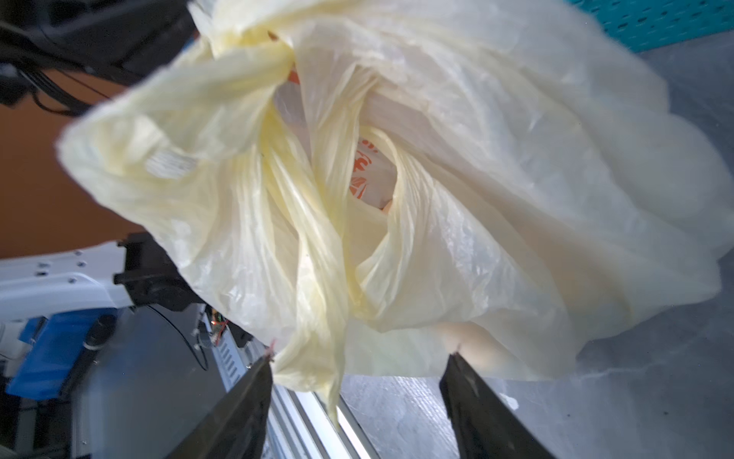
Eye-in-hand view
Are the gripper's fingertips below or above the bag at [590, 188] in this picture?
In the picture, the gripper's fingertips are below the bag at [590, 188].

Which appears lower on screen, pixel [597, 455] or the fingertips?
Pixel [597, 455] is lower in the camera image.

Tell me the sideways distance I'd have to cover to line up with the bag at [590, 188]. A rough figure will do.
Roughly 8 centimeters right for the bag at [590, 188].

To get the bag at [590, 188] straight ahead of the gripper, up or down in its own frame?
Move up.

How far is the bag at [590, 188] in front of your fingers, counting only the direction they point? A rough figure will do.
2 centimeters from the fingertips.

